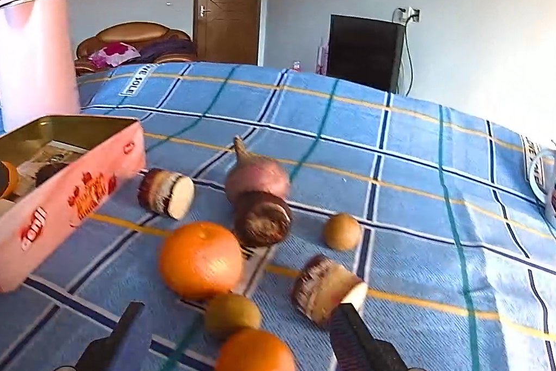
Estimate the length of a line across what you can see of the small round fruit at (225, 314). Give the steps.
Actual span ≈ 2.7 cm
Opposite edges: (204, 321), (256, 306)
Span in the image = √((256 - 204)² + (321 - 306)²) = 54 px
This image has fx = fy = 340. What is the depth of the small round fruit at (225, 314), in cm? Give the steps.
Distance from the camera = focal length × actual span / span in the image = 340 × 2.7 / 54 = 17.0 cm
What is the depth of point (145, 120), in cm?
43.5
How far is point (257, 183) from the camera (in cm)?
23.1
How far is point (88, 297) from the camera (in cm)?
17.8
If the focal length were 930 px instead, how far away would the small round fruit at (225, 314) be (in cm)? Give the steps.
Distance from the camera = focal length × actual span / span in the image = 930 × 2.7 / 54 = 46.5 cm
